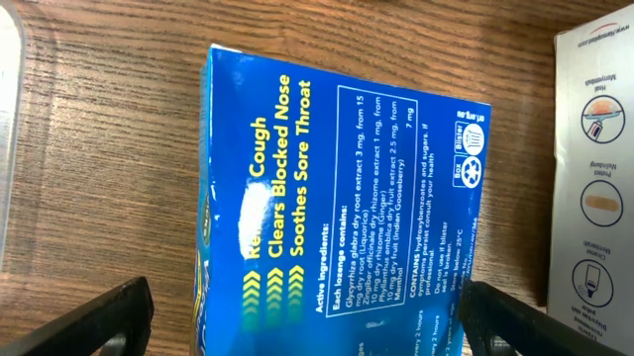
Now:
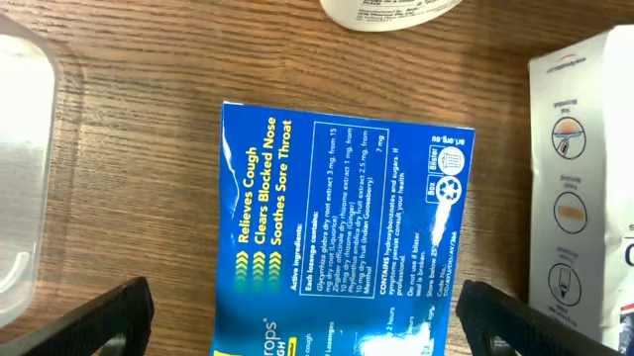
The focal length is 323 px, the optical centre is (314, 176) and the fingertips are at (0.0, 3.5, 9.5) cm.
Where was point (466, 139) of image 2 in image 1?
[485, 116]
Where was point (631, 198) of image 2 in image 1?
out of view
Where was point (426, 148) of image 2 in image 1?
[452, 125]
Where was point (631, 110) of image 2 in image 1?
out of view
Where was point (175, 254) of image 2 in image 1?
[160, 245]
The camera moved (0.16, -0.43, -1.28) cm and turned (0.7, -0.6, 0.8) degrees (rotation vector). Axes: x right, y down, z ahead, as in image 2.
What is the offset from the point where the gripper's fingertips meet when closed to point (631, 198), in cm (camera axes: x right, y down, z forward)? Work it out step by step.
Same point in image 1: out of view, so can't triangulate
Depth by eye: about 9.6 cm
Right of the camera = (x - centre x) * depth / focal length = (631 - 314) * 9.6 / 323 = 9.4 cm
Down from the camera = (y - centre y) * depth / focal length = (198 - 176) * 9.6 / 323 = 0.7 cm
From the fingertips = (right, down, depth) - fingertips = (9.4, 0.7, 9.6) - (0.0, 3.5, 9.5) = (9.4, -2.8, 0.1) cm
Would the fingertips close on that exact spot? no
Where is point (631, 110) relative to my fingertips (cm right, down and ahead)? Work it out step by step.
Same point in image 1: out of view, so can't triangulate
Depth by eye: about 9.4 cm
Right of the camera: about 9.4 cm
Down from the camera: about -2.0 cm
From the fingertips = (right, down, depth) - fingertips = (9.4, -2.0, 9.4) - (0.0, 3.5, 9.5) = (9.4, -5.5, -0.1) cm
Would the fingertips close on that exact spot? no
